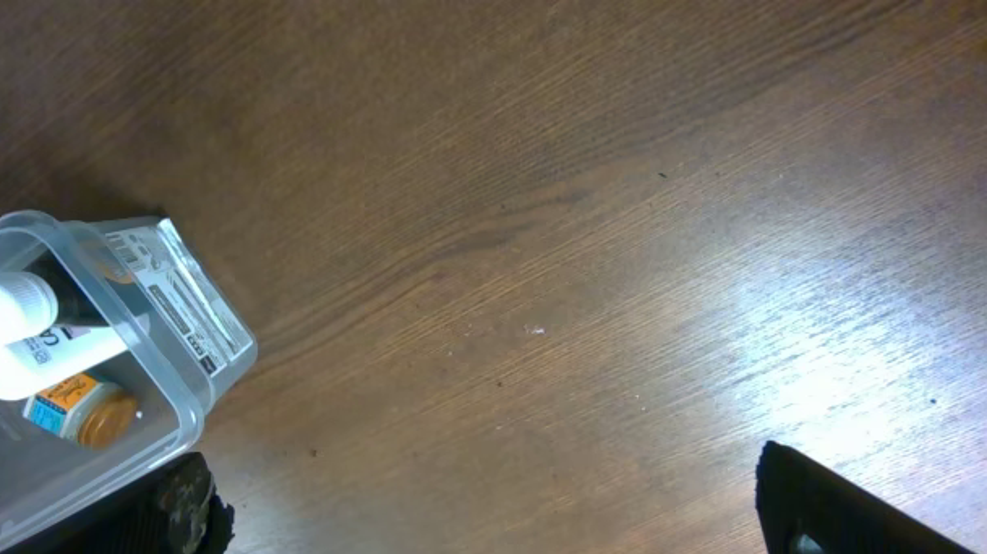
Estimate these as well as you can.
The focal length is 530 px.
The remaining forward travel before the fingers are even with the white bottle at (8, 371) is 13.7 centimeters.
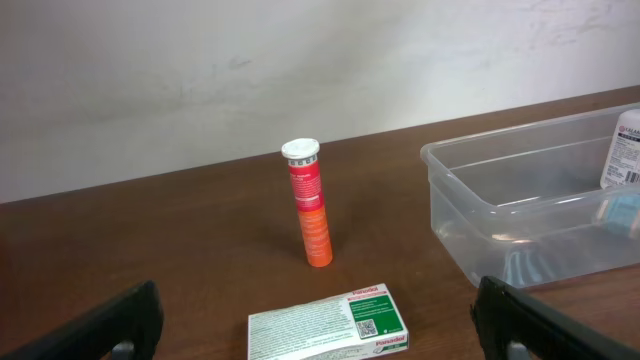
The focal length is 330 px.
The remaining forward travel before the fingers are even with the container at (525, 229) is 13.2 centimeters.
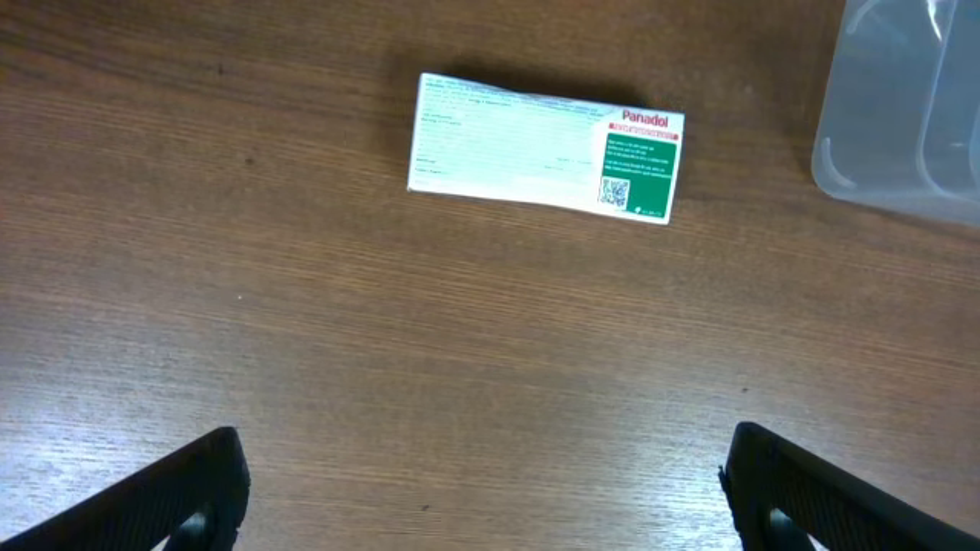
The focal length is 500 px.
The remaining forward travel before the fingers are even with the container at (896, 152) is 13.5 centimeters.
